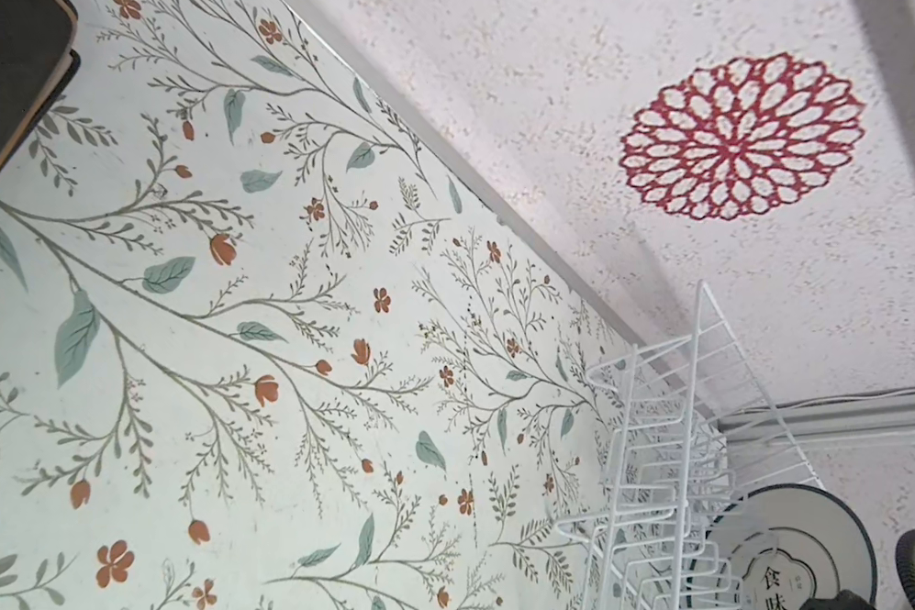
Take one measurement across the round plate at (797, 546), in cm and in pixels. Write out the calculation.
Real size: about 12.0 cm
Opposite edges: (756, 606), (845, 504)
Size in the image = sqrt((845 - 756)^2 + (606 - 504)^2) = 135 px
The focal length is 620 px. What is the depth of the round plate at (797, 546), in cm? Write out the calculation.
Depth = focal length * real size / size in the image = 620 * 12.0 / 135 = 55.1 cm
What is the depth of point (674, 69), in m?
0.45
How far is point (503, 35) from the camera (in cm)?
45.7
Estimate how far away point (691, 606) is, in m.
0.62
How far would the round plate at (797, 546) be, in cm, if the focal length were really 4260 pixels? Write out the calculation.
Depth = focal length * real size / size in the image = 4260 * 12.0 / 135 = 378.7 cm
